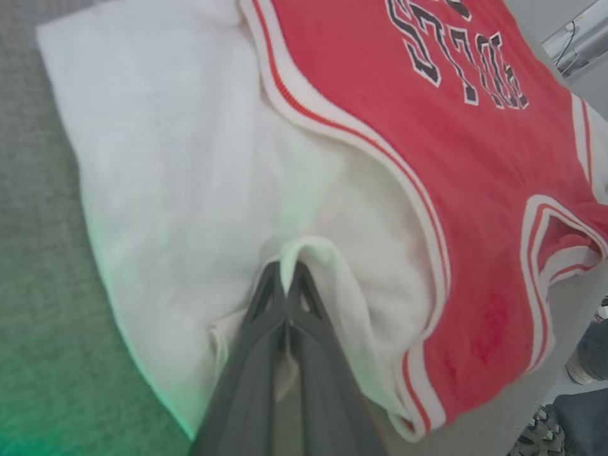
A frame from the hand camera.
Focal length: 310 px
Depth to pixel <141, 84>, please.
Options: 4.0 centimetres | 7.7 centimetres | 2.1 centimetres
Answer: 7.7 centimetres
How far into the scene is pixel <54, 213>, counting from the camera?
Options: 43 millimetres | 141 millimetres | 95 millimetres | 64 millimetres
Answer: 64 millimetres
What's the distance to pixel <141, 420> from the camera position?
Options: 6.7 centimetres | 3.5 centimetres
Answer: 6.7 centimetres
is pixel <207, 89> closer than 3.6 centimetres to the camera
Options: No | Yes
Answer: No
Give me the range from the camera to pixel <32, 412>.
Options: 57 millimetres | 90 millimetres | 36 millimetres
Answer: 57 millimetres
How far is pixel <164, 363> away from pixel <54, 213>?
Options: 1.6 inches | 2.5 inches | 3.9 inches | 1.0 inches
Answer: 1.6 inches
